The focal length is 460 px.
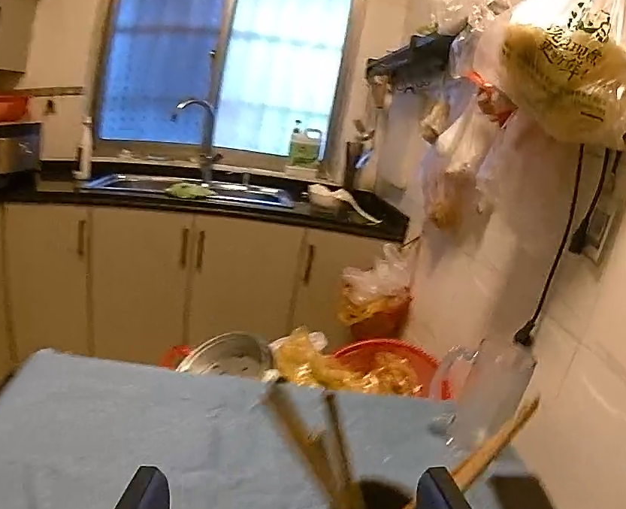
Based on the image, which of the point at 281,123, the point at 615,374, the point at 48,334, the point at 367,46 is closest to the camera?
the point at 615,374

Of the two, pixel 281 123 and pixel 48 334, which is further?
pixel 281 123

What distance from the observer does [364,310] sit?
4.517 ft

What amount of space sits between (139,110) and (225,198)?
0.830 meters

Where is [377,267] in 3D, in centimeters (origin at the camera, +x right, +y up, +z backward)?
(18.8, -3.5, -134.5)

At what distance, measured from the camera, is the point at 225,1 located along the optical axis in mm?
1907

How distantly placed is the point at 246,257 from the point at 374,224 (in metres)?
0.446

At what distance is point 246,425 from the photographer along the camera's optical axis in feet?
1.701

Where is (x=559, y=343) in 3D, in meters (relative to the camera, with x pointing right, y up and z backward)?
(0.417, -0.129, -0.688)

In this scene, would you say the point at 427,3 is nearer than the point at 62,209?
No

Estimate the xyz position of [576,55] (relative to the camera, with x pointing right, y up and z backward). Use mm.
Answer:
(353, 292, -518)

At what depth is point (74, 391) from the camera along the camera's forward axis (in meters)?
0.506

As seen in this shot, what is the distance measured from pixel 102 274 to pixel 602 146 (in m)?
1.495

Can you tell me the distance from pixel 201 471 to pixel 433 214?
93.3 cm

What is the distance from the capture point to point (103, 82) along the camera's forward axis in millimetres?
1927

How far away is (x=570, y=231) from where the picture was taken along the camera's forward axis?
69.5 centimetres

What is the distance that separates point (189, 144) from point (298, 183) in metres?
0.549

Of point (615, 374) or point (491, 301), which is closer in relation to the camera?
point (615, 374)

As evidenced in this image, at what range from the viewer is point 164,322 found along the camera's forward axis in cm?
157.5

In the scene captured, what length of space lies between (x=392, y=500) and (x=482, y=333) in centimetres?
69.8

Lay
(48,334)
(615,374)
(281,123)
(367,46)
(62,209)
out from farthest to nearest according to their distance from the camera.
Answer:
1. (281,123)
2. (367,46)
3. (48,334)
4. (62,209)
5. (615,374)

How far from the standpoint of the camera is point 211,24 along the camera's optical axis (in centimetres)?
194.5

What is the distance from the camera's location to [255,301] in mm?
1583
